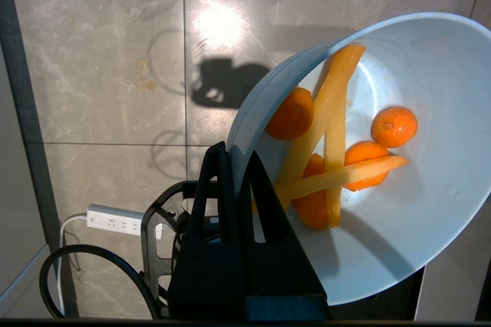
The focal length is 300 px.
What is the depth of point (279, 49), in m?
0.658
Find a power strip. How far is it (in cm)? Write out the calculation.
Location: (118, 220)
Endpoints: (112, 230), (116, 208)
Apparent span = √((116 - 112)² + (230 - 208)²) = 22 px
Real span ≈ 6.3 cm
Depth = focal length × real span / apparent span = 300 × 6.3 / 22 = 85.9 cm
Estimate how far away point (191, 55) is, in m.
0.669
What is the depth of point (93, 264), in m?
0.906
